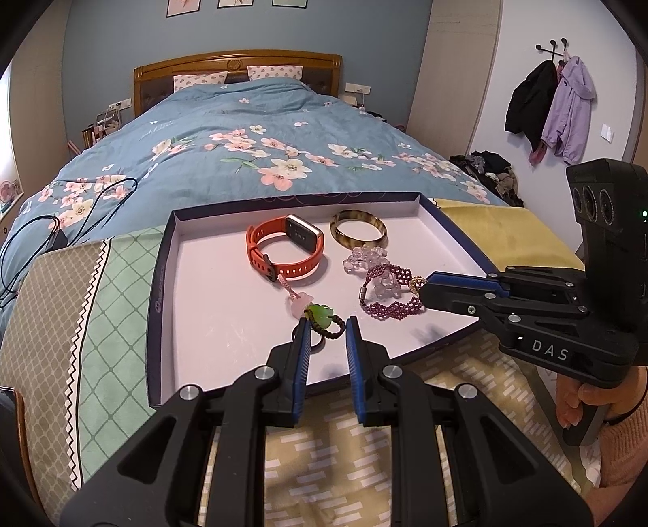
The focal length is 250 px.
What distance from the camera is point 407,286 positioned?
0.220 meters

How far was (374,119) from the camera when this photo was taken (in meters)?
1.212

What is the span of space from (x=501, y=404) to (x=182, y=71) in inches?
93.42

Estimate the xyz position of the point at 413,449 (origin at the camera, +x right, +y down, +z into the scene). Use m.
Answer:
(0.021, 0.046, 0.045)

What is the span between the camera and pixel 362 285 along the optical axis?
0.197 meters

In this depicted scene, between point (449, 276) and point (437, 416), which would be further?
point (449, 276)

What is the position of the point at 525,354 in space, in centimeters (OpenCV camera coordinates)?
(9.3, 4.4, 8.3)

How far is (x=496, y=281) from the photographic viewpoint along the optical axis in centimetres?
14.1

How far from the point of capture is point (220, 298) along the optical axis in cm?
18.2

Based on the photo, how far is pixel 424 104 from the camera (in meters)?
1.996

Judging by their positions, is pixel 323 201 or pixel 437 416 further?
pixel 323 201

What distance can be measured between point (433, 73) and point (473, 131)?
795mm

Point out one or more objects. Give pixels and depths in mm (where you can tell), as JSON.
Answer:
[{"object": "amber bangle", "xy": [359, 233]}, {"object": "purple beaded bracelet", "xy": [389, 296]}, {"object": "green leaf charm", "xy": [320, 314], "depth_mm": 130}, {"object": "orange smartwatch", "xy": [284, 251], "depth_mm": 230}, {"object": "clear crystal bracelet", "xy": [363, 258]}, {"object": "blue floral duvet", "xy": [243, 134], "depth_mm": 662}]

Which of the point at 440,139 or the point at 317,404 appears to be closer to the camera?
the point at 317,404

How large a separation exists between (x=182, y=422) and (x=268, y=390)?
31mm

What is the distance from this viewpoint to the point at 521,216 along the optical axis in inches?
15.88

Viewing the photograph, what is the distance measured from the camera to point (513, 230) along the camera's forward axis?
349 millimetres

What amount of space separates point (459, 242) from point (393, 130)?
106.0 centimetres
